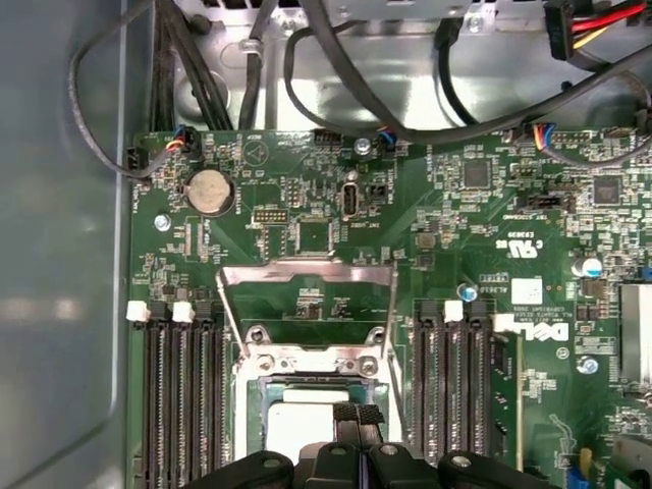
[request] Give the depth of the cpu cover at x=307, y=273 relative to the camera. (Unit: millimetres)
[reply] 186 millimetres
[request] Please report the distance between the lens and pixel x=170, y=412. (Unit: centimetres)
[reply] 18.6 centimetres
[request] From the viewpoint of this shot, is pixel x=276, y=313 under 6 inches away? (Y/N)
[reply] N
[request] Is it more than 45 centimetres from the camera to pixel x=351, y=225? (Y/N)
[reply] N
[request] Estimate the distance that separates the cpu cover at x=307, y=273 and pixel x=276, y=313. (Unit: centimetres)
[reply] 2.3 centimetres
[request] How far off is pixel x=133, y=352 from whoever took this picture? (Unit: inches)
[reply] 7.4 inches
